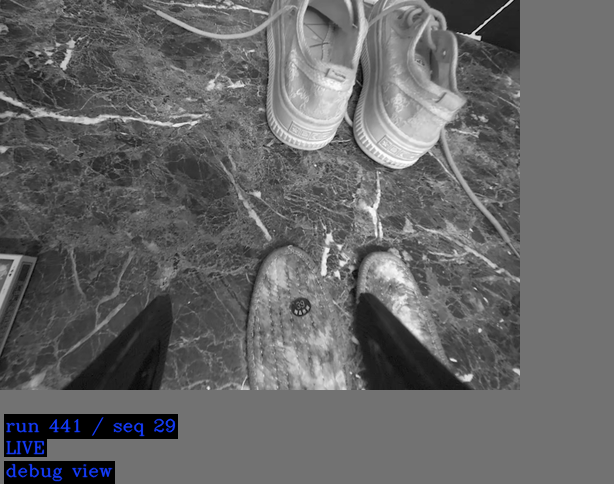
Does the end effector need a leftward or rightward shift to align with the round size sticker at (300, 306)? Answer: right
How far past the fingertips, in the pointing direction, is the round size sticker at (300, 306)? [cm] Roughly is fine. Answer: 6 cm
